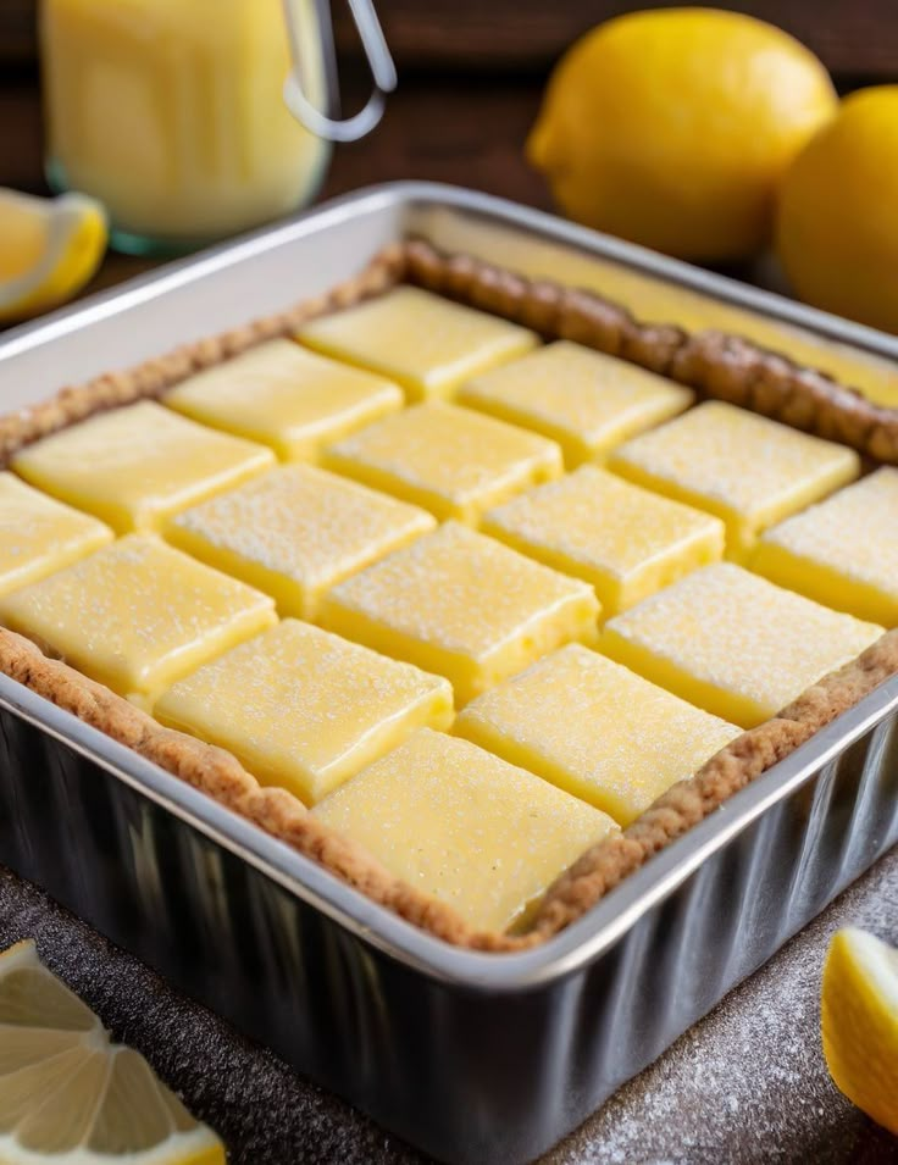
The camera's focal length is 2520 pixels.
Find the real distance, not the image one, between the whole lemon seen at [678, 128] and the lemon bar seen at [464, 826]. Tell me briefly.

Roughly 26.3 cm in a straight line.

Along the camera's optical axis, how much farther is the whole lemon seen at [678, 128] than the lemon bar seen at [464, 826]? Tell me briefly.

Just about 19.7 cm.

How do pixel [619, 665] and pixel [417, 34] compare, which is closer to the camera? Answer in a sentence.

It's pixel [619, 665].

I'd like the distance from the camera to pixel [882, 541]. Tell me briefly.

Approximately 54.8 cm.

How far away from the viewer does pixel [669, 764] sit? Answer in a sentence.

It's 48.3 cm away.

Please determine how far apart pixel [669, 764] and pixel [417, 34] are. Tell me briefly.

roughly 41.1 cm

